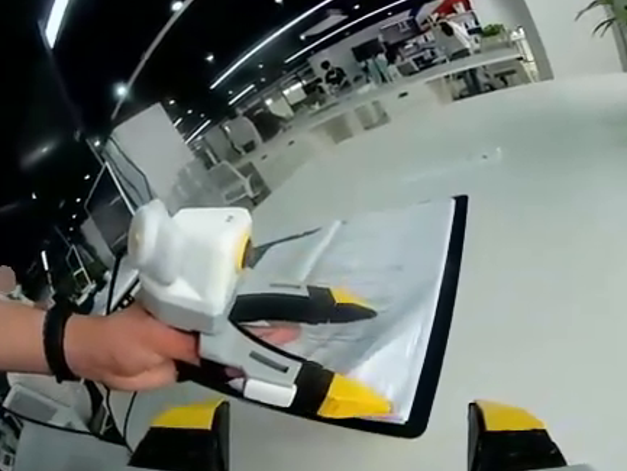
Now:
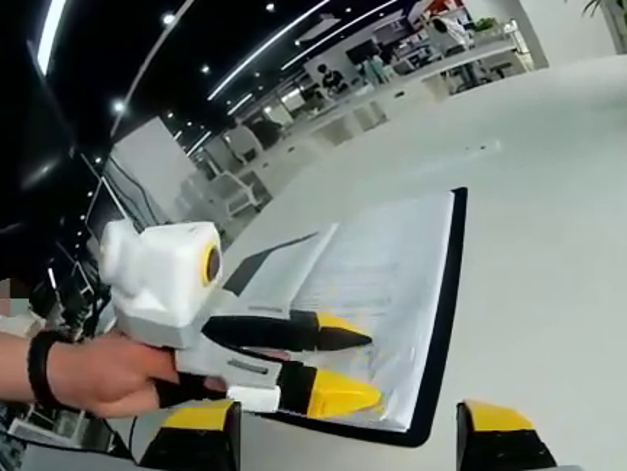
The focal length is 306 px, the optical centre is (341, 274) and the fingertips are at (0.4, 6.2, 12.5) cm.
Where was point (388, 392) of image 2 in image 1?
[387, 385]
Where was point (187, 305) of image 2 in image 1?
[223, 294]
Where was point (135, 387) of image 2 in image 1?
[154, 365]
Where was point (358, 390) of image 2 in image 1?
[369, 398]
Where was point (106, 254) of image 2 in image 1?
[141, 240]
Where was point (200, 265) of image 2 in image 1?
[236, 255]
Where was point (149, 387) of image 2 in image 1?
[169, 366]
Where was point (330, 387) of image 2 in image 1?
[344, 394]
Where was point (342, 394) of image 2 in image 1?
[354, 401]
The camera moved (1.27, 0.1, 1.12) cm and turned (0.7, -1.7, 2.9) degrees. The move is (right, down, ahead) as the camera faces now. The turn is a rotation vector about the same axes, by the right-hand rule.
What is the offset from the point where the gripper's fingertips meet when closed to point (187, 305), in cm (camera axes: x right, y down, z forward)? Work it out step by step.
Same point in image 1: (223, 294)
Lens distortion: too large to triangulate
Depth by eye ≈ 16.1 cm
Right of the camera ≈ -8.9 cm
Down from the camera ≈ 1.8 cm
Offset = (right, down, depth) - fingertips = (-8.9, 1.8, 16.1) - (0.4, 6.2, 12.5) = (-9.3, -4.4, 3.6) cm
If I closed now, would that point be between the fingertips? no
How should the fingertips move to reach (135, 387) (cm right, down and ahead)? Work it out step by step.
Same point in image 1: (154, 365)
Lens distortion: too large to triangulate
Depth by eye ≈ 16.9 cm
Right of the camera ≈ -14.5 cm
Down from the camera ≈ 8.0 cm
Offset = (right, down, depth) - fingertips = (-14.5, 8.0, 16.9) - (0.4, 6.2, 12.5) = (-14.9, 1.8, 4.4) cm
If I closed now, would that point be between the fingertips? no
